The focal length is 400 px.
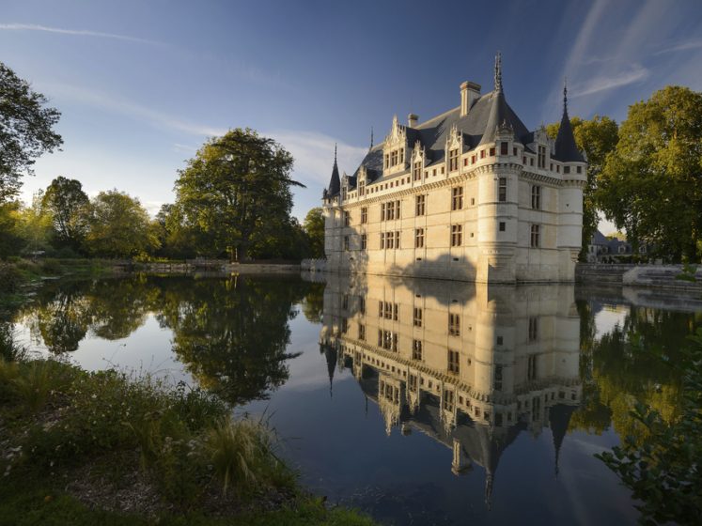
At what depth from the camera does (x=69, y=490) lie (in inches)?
127

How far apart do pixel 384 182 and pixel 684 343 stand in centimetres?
3041

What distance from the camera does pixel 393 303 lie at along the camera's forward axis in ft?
54.3

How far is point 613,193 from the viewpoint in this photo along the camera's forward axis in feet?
108

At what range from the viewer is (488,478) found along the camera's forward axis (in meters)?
3.88

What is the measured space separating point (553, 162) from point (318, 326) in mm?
25031

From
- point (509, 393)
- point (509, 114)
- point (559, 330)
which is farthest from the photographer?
point (509, 114)

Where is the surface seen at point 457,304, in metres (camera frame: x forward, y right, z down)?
(16.00, 4.27, 1.68)

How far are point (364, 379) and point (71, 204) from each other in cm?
6627

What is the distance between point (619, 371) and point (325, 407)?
5.42 metres

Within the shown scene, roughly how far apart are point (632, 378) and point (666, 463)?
18.3 feet

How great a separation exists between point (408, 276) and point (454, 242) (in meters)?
5.54

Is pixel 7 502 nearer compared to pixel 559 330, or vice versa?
pixel 7 502

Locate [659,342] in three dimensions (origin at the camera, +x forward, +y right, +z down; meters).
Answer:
(9.03, 7.00, 1.80)

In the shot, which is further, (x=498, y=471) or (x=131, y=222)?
(x=131, y=222)

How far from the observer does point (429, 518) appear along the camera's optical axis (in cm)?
331

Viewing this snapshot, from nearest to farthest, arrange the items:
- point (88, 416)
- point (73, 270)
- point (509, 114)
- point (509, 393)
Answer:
point (88, 416) < point (509, 393) < point (509, 114) < point (73, 270)

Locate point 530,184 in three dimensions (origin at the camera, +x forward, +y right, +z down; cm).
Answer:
(2866, 1293, -566)

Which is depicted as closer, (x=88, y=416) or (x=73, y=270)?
(x=88, y=416)

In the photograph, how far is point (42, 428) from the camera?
365cm

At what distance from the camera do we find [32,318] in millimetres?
11801

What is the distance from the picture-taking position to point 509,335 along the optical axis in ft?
33.0

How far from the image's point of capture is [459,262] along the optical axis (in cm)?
2929
